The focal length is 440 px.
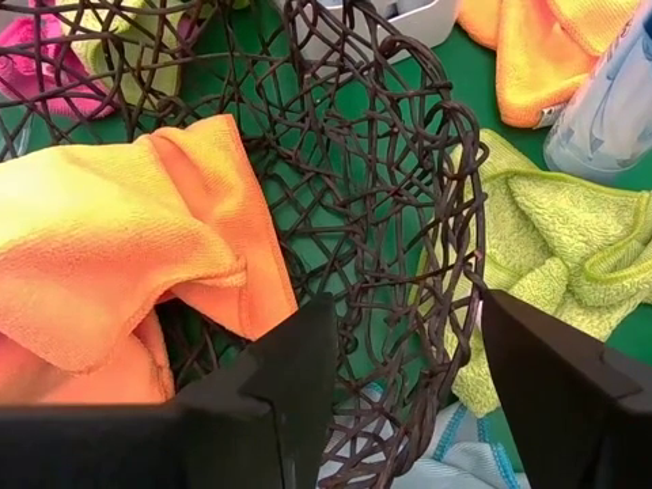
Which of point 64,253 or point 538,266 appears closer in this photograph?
point 64,253

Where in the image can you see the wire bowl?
(379, 177)

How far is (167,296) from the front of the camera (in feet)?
0.799

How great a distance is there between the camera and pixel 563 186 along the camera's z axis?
10.95 inches

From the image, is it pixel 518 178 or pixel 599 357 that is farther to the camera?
pixel 518 178

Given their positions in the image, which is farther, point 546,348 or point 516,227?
point 516,227

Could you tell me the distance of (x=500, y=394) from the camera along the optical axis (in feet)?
0.304

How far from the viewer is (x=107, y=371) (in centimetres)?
23.1

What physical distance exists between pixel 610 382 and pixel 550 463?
23 millimetres

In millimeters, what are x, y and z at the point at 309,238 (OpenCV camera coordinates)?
(-11, -4, 306)

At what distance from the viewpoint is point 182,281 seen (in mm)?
221

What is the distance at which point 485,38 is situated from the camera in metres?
0.343

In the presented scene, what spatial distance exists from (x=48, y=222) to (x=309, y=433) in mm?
156

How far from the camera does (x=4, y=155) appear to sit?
0.337 metres

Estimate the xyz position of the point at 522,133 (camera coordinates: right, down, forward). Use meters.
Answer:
(0.148, -0.084, 0.320)

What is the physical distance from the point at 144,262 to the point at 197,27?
0.224 meters

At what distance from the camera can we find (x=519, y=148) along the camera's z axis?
316 mm

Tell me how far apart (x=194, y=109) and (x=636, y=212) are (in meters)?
0.314
